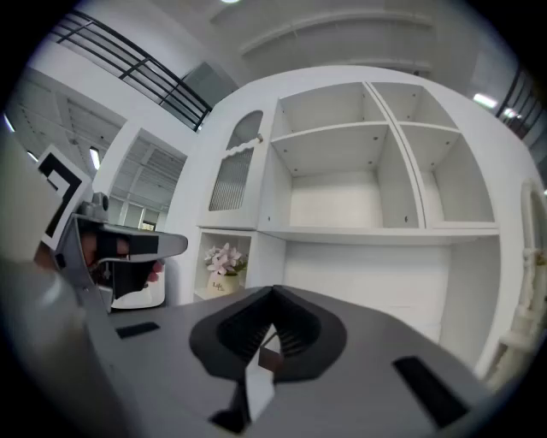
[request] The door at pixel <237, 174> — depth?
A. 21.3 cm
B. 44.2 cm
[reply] B
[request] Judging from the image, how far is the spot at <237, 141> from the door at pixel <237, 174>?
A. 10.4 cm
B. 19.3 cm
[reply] B
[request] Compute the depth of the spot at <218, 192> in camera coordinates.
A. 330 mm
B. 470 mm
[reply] B
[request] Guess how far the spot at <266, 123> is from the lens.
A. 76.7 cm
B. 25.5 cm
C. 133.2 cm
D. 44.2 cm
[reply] D
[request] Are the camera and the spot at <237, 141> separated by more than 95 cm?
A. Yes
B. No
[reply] B
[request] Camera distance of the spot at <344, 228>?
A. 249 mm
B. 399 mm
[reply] A
